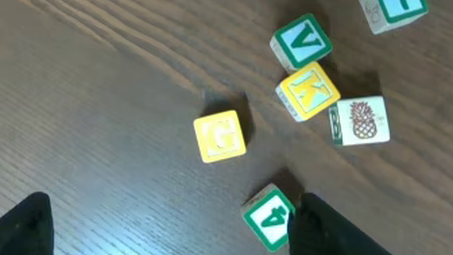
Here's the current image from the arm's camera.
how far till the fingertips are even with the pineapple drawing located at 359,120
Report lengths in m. Roughly 0.17 m
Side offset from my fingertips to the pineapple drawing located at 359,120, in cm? Right 13 cm
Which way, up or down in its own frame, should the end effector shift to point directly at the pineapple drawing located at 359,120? Down
